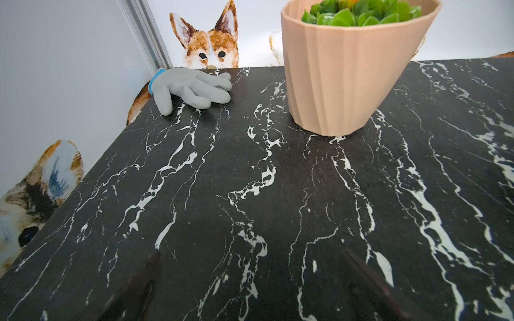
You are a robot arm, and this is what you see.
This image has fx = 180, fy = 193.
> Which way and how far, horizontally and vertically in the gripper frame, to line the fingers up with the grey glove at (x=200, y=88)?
Left by 0.084 m, up by 0.047 m
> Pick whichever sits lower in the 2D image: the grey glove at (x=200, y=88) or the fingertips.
The fingertips
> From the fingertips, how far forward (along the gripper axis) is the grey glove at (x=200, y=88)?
0.255 m
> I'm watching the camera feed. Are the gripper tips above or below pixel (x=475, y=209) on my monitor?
Below
